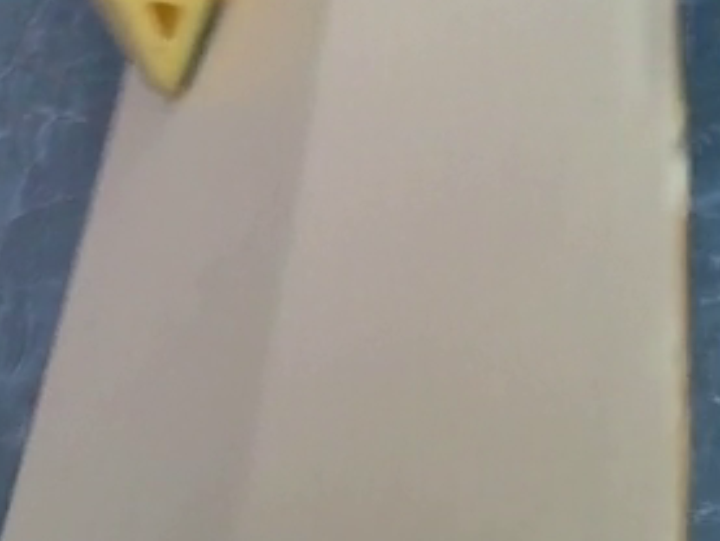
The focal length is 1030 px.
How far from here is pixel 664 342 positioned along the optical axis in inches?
2.62

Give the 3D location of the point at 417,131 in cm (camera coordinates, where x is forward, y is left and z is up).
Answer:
(9.3, -0.5, 1.3)

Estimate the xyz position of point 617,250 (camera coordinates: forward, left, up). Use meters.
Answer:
(0.071, -0.017, 0.001)

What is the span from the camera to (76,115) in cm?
25.3

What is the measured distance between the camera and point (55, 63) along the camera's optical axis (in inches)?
10.42

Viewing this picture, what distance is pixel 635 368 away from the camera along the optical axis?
0.221 ft

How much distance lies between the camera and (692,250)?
19.9cm

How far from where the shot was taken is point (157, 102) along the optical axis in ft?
0.530

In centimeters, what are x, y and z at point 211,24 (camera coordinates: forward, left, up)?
(14.9, 2.2, 3.6)

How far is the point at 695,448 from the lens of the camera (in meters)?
0.183

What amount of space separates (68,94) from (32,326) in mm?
67

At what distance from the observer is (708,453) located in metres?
0.182

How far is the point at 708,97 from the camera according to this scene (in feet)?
0.701
